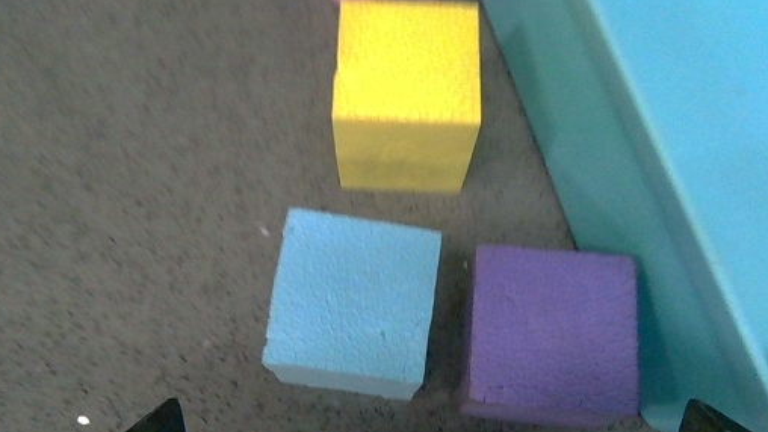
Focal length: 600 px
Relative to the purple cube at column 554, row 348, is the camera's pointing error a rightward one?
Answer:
no
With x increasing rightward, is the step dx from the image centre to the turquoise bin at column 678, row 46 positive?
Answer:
yes
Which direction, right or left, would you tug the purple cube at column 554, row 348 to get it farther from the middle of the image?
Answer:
right
